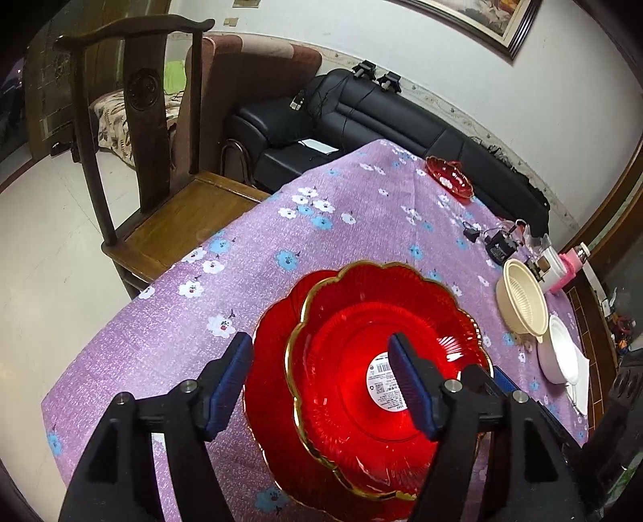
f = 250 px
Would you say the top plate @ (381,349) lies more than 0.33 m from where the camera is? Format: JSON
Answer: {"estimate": false}
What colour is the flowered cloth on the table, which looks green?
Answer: Purple
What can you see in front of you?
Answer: Shiny red plates with gold edging sit on a table with a flowered cloth, with bowls and bottles to the right and a wooden chair and a black sofa beyond.
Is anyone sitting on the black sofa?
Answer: No, it has nobody on it.
